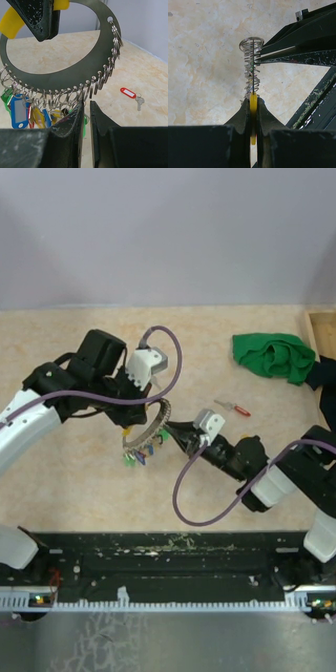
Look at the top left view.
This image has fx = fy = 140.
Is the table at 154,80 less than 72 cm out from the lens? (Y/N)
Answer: Y.
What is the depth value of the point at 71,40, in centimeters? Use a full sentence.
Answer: In camera coordinates, the point at 71,40 has a depth of 63.4 cm.
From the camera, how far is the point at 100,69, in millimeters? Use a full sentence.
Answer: The point at 100,69 is at a depth of 122 mm.
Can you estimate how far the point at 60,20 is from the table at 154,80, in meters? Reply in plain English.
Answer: Straight-line distance, the table at 154,80 to the point at 60,20: 0.532 m.
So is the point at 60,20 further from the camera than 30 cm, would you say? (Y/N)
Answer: Y.
